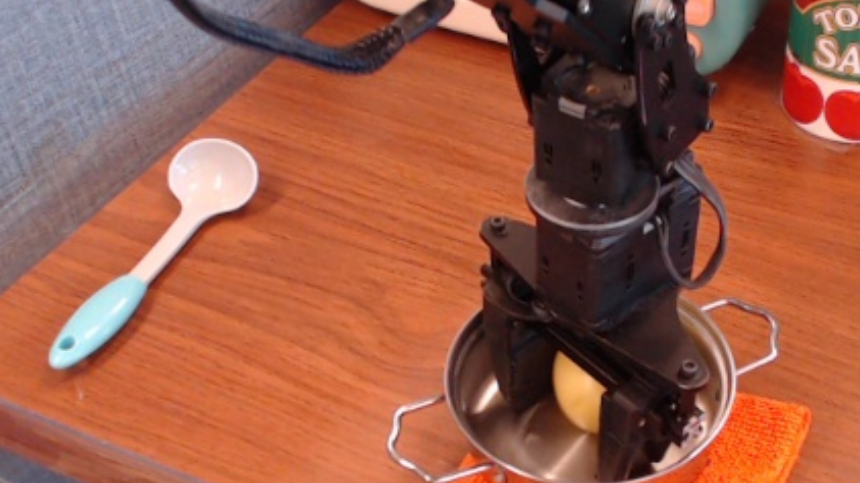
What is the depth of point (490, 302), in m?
0.423
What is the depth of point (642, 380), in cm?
38.7
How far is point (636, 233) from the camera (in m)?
0.372
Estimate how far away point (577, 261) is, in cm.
37.2
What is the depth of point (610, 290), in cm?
38.0
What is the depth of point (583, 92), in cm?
34.0
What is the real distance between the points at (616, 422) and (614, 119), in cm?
10.4
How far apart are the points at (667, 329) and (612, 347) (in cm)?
1.9
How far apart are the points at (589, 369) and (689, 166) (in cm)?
7.6
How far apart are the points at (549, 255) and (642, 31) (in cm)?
9.3
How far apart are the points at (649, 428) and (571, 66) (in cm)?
11.6
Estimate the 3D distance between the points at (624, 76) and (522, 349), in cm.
12.2
